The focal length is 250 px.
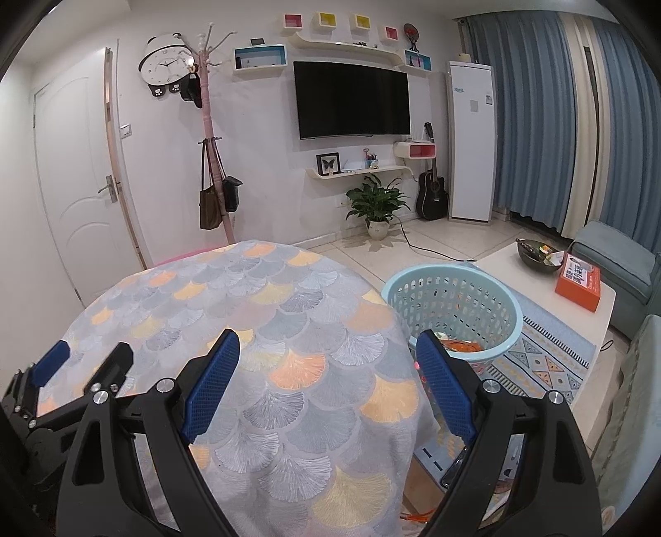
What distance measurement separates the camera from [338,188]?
202.9 centimetres

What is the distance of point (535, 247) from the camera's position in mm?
920

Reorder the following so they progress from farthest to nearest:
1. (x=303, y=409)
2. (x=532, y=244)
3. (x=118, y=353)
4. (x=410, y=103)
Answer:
(x=410, y=103) → (x=532, y=244) → (x=303, y=409) → (x=118, y=353)

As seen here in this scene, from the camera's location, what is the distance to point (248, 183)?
1689 mm

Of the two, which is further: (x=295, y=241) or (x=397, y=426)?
(x=295, y=241)

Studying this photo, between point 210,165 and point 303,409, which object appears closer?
point 303,409

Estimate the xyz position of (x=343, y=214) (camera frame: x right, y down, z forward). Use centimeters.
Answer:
(11.3, -46.4, 215.4)

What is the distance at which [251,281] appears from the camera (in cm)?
36.5

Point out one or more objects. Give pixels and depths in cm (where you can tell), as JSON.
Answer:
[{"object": "low white coffee table", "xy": [550, 297]}, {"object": "light blue plastic basket", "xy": [449, 306], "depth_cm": 53.7}, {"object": "dark bowl", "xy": [537, 253], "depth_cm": 87.3}, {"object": "orange box", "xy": [578, 284]}, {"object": "patterned rug", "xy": [541, 364]}, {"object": "potted plant", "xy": [376, 207], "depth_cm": 197.3}]

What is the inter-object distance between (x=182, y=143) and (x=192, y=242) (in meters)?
0.72

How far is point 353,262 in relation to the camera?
6.154ft

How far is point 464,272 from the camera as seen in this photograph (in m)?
0.49

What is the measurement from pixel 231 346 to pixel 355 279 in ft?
0.83

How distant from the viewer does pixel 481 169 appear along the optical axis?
6.799 feet

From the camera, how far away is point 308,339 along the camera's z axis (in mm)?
262

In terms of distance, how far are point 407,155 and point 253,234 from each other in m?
1.48

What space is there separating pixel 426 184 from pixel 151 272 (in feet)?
8.22

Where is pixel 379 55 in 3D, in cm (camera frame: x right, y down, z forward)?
(42.7, -184.1, 159.0)
